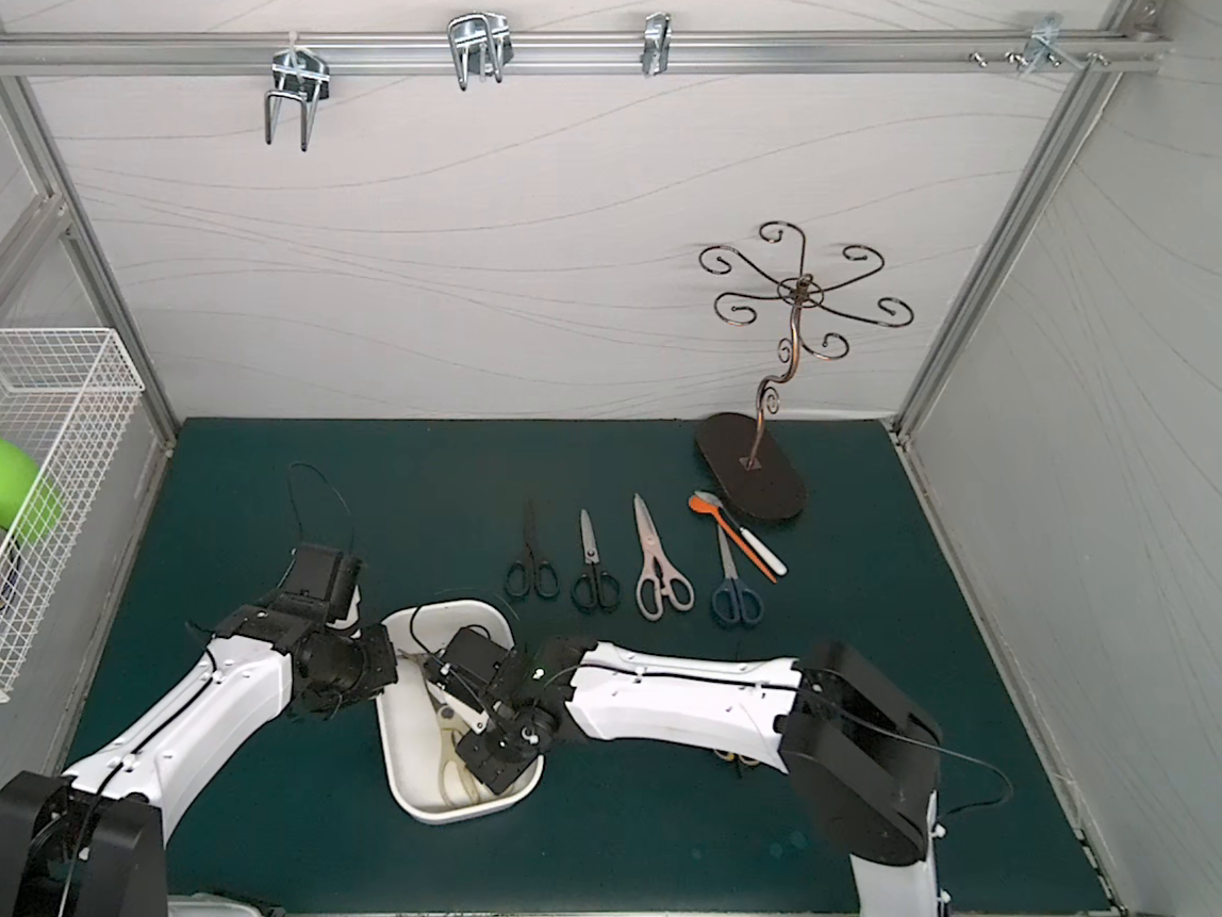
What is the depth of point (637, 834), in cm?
84.8
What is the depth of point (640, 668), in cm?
59.8
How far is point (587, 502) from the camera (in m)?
1.147
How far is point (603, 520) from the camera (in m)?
1.119
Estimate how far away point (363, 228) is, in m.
1.000
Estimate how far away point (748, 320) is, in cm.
89.0
